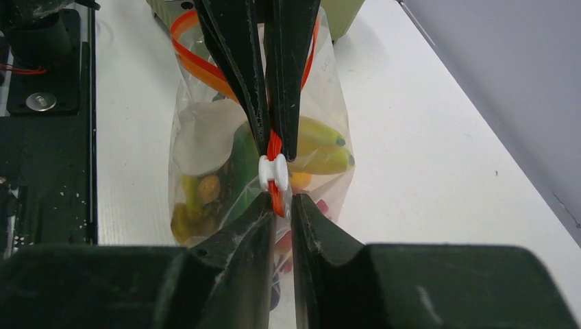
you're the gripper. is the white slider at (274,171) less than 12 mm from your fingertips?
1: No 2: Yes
1
